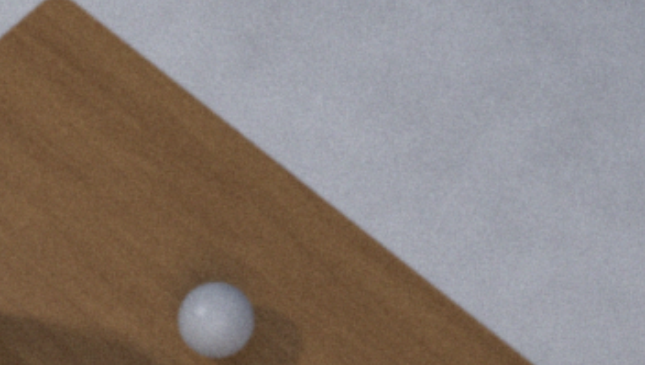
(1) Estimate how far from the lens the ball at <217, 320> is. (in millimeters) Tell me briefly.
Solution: Roughly 945 mm from the viewpoint.
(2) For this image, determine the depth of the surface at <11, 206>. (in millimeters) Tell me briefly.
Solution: The camera is 1030 mm from the surface at <11, 206>.
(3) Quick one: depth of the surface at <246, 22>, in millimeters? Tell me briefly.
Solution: Somewhere near 1090 mm.
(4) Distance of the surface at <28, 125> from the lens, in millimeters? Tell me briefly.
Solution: Looks like 1057 mm.
